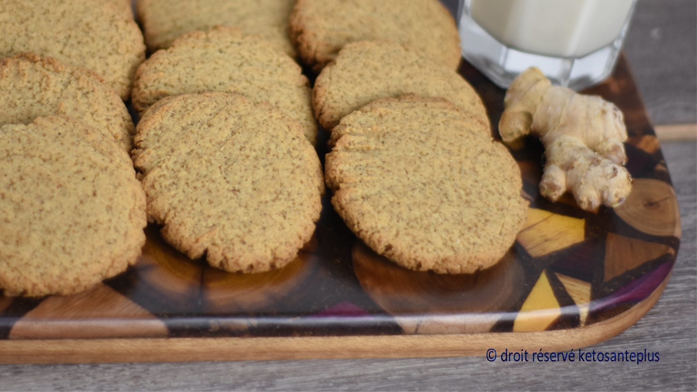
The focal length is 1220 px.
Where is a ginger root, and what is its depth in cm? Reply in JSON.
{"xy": [570, 140], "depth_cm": 46.6}
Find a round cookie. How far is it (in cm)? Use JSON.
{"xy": [46, 208], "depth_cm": 41.5}
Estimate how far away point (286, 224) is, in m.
0.42
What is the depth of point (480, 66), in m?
0.53
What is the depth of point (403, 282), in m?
0.43
